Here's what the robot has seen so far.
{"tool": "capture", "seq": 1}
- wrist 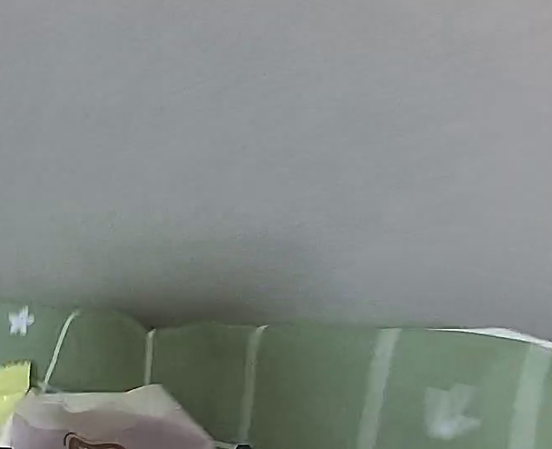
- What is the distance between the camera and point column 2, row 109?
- Approximately 16.1 centimetres.
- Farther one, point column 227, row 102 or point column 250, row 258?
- Point column 250, row 258.
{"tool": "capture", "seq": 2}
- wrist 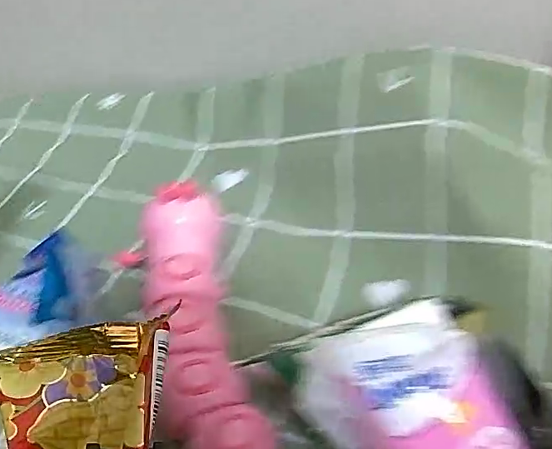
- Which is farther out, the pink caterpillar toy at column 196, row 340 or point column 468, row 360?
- The pink caterpillar toy at column 196, row 340.
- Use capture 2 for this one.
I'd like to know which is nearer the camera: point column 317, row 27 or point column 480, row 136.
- Point column 480, row 136.
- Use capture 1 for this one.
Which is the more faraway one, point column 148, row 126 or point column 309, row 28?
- Point column 148, row 126.
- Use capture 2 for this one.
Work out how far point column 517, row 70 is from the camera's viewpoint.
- Approximately 20.2 centimetres.
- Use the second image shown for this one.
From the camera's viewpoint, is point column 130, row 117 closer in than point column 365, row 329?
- No.
